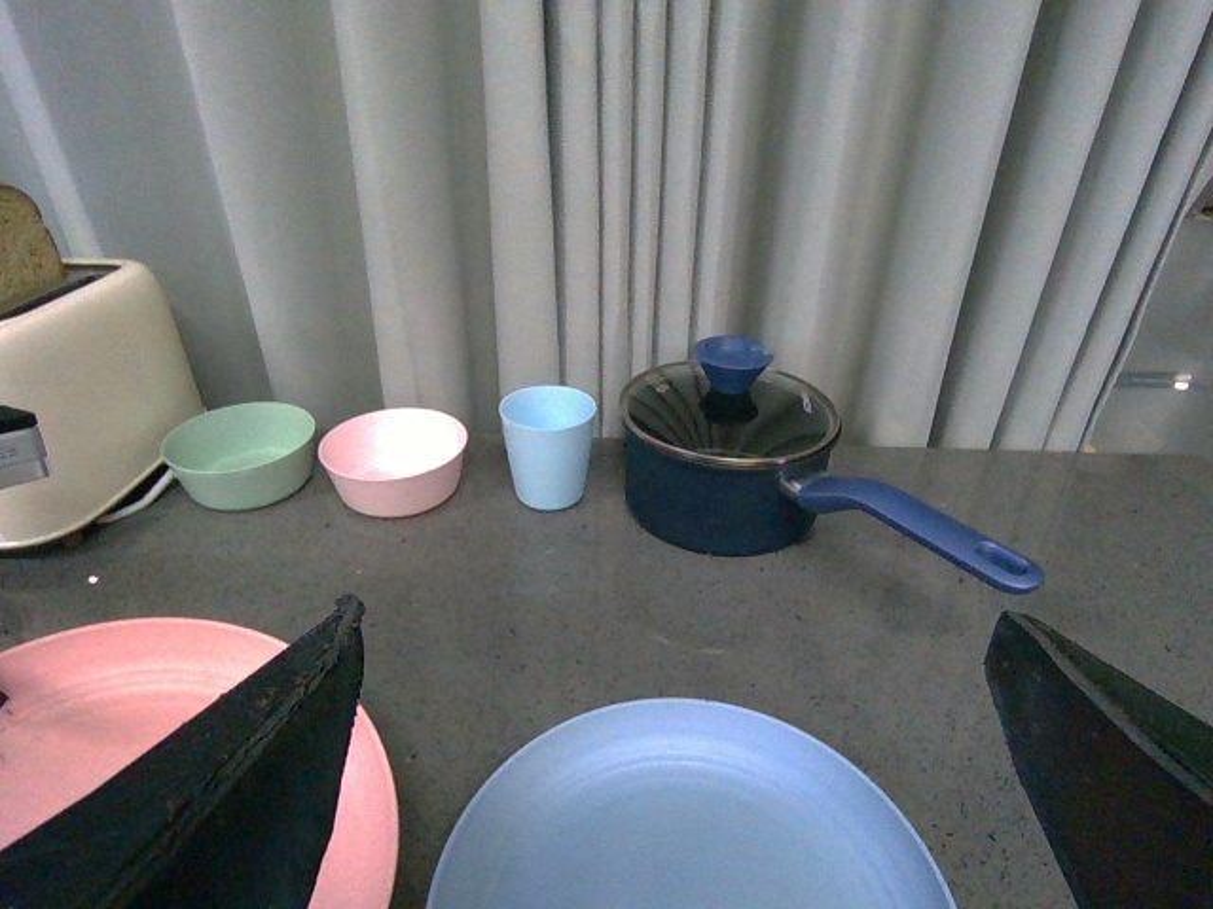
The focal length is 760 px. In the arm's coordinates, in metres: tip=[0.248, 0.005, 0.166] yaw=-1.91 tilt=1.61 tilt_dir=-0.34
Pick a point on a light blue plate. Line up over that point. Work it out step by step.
Light blue plate: pixel (694, 813)
Where the gripper would land: below the image
Offset right in the image ≈ 0.030 m
Offset up in the image ≈ 0.168 m
Image right, in the arm's axes = (cos(yaw), sin(yaw)) = (cos(-1.91), sin(-1.91)) = (-0.333, -0.943)
Image up, in the arm's axes = (-sin(yaw), cos(yaw)) = (0.943, -0.333)
Move = offset right × image right + offset up × image up = 0.030 × (-0.333, -0.943) + 0.168 × (0.943, -0.333) = (0.148, -0.084) m
Goal = tip + move = (0.248, 0.005) + (0.148, -0.084) = (0.396, -0.079) m
Distance to move = √(0.148² + (-0.084)²) = 0.170 m
Lined up before the move (within 0.02 m)? 0.170 ≥ 0.02, so no
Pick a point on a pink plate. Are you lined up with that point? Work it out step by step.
Pink plate: pixel (133, 728)
Where the gripper would land: below the image
Offset right in the image ≈ -0.265 m
Offset up in the image ≈ 0.206 m
Image right, in the arm's axes = (cos(yaw), sin(yaw)) = (cos(-1.91), sin(-1.91)) = (-0.333, -0.943)
Image up, in the arm's axes = (-sin(yaw), cos(yaw)) = (0.943, -0.333)
Move = offset right × image right + offset up × image up = -0.265 × (-0.333, -0.943) + 0.206 × (0.943, -0.333) = (0.283, 0.181) m
Goal = tip + move = (0.248, 0.005) + (0.283, 0.181) = (0.531, 0.186) m
Distance to move = √(0.283² + 0.181²) = 0.336 m
Lined up (within 0.02 m)? 0.336 ≥ 0.02, so no
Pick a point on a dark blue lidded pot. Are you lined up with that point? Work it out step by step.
Dark blue lidded pot: pixel (728, 457)
Where the gripper would land: below the image
Offset right in the image ≈ 0.070 m
Offset up in the image ≈ 0.377 m
Image right, in the arm's axes = (cos(yaw), sin(yaw)) = (cos(-1.91), sin(-1.91)) = (-0.333, -0.943)
Image up, in the arm's axes = (-sin(yaw), cos(yaw)) = (0.943, -0.333)
Move = offset right × image right + offset up × image up = 0.070 × (-0.333, -0.943) + 0.377 × (0.943, -0.333) = (0.332, -0.192) m
Goal = tip + move = (0.248, 0.005) + (0.332, -0.192) = (0.580, -0.187) m
Distance to move = √(0.332² + (-0.192)²) = 0.384 m
Lined up (within 0.02 m)? 0.384 ≥ 0.02, so no
